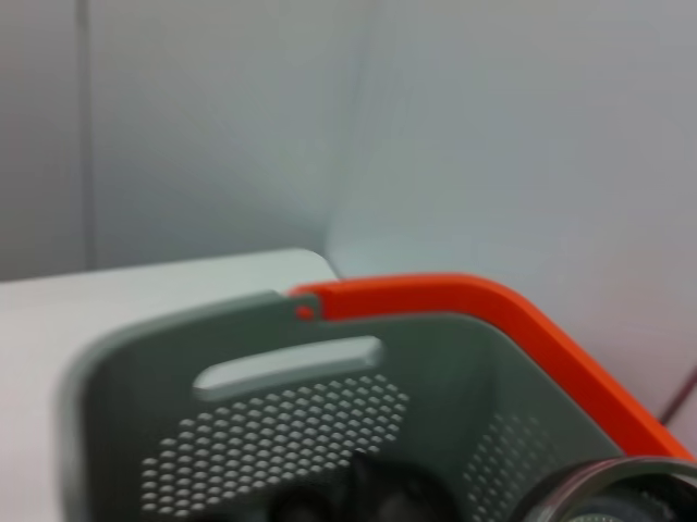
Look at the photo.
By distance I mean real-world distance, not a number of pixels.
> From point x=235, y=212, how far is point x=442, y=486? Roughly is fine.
40 centimetres
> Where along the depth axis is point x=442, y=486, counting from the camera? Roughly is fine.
44 centimetres
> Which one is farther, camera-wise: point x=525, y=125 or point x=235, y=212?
Point x=235, y=212
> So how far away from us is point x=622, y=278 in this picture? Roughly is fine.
38 centimetres
